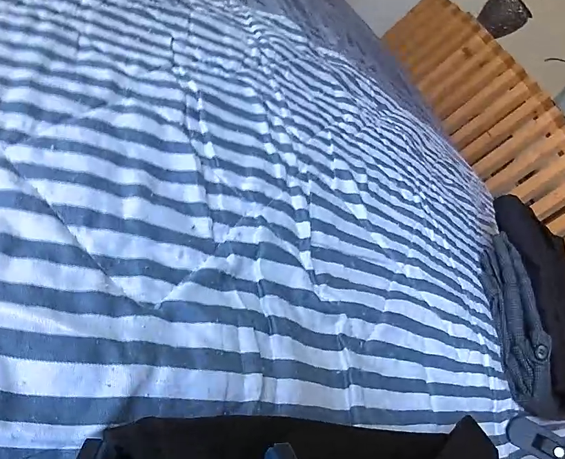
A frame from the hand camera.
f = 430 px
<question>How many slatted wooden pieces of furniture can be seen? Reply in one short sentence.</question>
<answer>There is one slatted wooden piece of furniture.</answer>
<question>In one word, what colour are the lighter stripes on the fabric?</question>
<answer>White</answer>
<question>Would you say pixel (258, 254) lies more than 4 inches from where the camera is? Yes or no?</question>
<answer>Yes</answer>
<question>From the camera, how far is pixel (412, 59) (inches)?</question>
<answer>47.6 inches</answer>
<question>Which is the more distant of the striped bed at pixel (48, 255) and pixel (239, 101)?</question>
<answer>Pixel (239, 101)</answer>
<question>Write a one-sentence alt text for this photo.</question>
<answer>A quilted, striped cover is spread out, with folded dark clothes and slatted wood off to the right.</answer>
